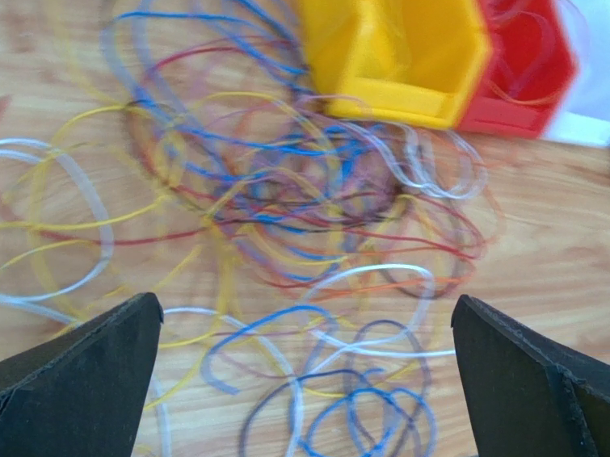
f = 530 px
[request] Estimate the camera's range to the spot at pixel (22, 358). (Unit: m)
[reply] 0.096 m.
[request] Tell me the distance from the viewpoint to the spot at pixel (360, 8). (Unit: m)
[reply] 0.331 m.
[request] is the spot at pixel (23, 47) nearer to camera compared to the spot at pixel (387, 173)
Answer yes or no.
[reply] Yes.
[request] Between the spot at pixel (9, 174) and the spot at pixel (375, 97), which is at greater depth?
[reply] The spot at pixel (375, 97).
[request] Depth to the spot at pixel (86, 387), please. (Unit: m)
[reply] 0.100 m.
[request] The spot at pixel (86, 387) to the spot at pixel (360, 8), how far, in m?
[reply] 0.296 m.
